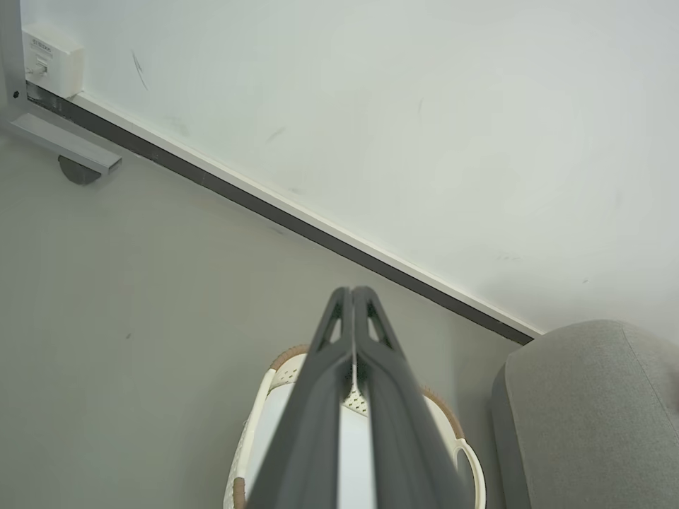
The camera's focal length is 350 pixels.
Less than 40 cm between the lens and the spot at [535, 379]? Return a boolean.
False

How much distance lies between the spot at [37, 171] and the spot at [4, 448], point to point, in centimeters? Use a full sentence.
The distance from the spot at [37, 171] to the spot at [4, 448] is 46.7 cm.

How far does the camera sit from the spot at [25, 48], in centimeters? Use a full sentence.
The range from the camera to the spot at [25, 48] is 58.7 cm.

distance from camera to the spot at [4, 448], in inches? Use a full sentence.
The z-distance from the camera to the spot at [4, 448] is 14.0 in.

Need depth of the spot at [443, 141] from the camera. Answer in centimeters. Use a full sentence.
From where the picture was taken, the spot at [443, 141] is about 64.2 cm away.

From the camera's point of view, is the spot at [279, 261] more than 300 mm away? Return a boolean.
True

